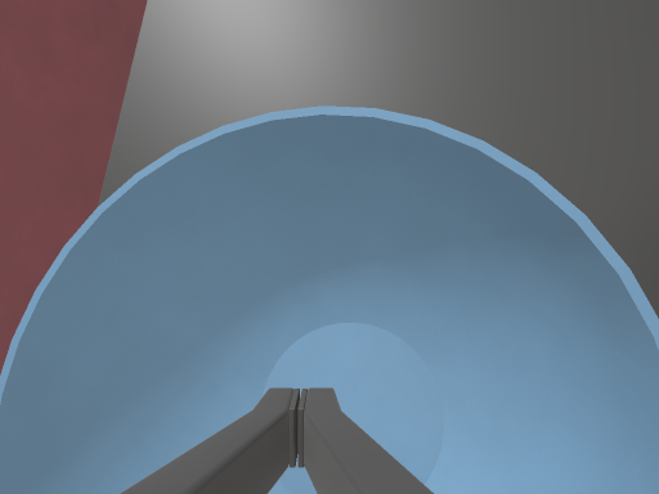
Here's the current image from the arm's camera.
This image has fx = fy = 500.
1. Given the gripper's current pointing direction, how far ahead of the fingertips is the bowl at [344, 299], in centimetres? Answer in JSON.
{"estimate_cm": 6.5}
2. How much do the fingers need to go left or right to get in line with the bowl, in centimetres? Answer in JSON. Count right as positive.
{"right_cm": 1.5}
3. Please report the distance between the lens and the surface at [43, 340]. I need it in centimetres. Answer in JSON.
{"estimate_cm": 16.8}
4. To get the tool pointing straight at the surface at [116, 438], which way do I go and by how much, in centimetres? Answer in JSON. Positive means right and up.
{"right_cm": -7.2, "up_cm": -2.1}
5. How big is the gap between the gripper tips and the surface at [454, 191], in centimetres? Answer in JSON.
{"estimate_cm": 8.7}
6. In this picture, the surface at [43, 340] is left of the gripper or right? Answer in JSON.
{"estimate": "left"}
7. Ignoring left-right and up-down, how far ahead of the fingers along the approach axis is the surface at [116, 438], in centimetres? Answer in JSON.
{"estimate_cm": 3.6}
